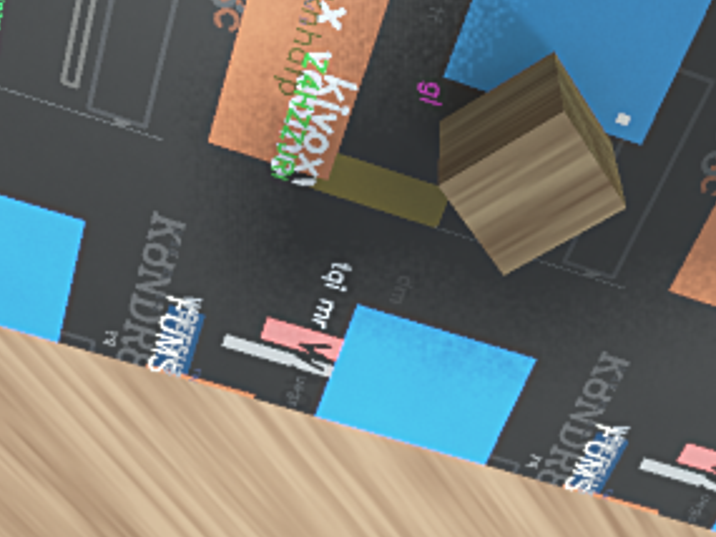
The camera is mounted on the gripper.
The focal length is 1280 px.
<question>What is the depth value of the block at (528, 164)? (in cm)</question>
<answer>Roughly 23.4cm.</answer>
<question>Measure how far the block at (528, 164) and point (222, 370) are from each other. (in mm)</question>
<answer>They're about 99mm apart.</answer>
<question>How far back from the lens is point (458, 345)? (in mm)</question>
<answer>The depth is 290mm.</answer>
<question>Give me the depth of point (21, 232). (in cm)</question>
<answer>Depth: 28.3cm.</answer>
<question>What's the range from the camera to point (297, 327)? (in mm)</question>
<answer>About 291mm.</answer>
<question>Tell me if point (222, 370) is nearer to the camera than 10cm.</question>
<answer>No.</answer>
